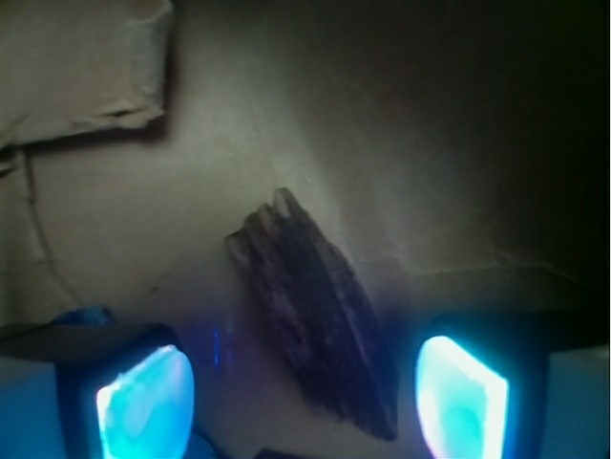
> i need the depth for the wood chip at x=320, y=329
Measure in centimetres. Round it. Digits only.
8
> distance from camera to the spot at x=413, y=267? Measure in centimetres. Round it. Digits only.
9
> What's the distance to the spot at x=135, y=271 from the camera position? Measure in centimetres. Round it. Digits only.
8
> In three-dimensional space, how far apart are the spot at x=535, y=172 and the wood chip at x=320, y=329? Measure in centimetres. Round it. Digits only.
7
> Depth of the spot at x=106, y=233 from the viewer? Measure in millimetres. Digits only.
76
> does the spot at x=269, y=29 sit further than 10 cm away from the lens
no
